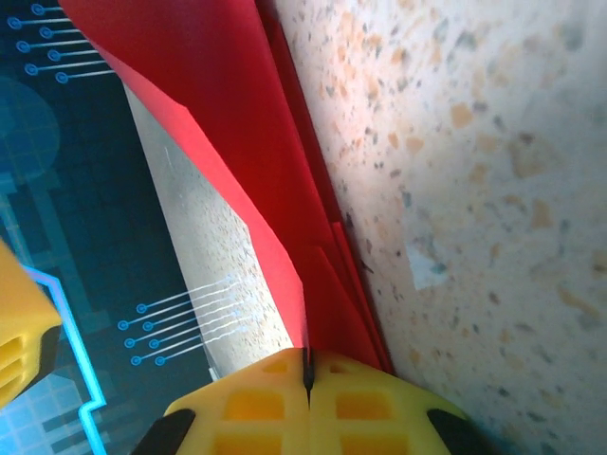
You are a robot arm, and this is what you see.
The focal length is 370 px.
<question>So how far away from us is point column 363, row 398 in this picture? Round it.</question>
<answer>3in</answer>
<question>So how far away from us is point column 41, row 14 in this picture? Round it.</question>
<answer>24in</answer>
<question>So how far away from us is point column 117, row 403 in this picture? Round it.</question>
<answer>27in</answer>
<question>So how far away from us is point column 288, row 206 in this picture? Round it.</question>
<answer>3in</answer>
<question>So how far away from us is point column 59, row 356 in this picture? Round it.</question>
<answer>26in</answer>
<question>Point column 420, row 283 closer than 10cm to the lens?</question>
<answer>yes</answer>
